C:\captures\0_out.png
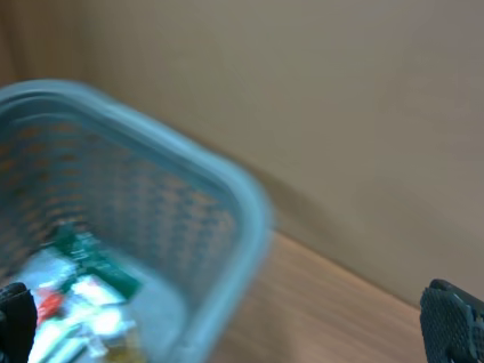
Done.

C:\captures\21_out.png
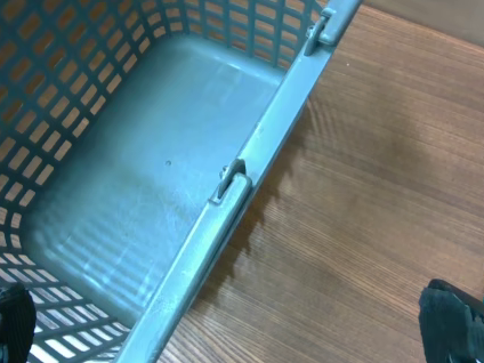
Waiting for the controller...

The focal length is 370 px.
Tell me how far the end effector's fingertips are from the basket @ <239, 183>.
100 mm.
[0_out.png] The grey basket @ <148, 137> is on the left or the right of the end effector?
Left.
